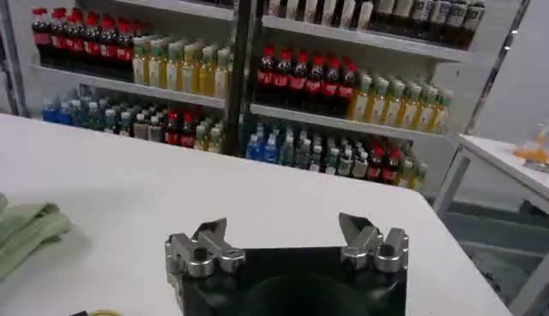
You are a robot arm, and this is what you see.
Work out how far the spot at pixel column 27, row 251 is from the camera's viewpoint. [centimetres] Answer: 28.9cm.
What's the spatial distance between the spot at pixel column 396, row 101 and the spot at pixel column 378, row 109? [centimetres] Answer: 8.0cm.
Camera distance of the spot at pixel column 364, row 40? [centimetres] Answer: 113.3cm.
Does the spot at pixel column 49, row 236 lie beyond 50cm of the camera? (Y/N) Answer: N.
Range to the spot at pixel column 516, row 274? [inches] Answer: 43.8in.
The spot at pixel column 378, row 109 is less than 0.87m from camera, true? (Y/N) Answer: N.
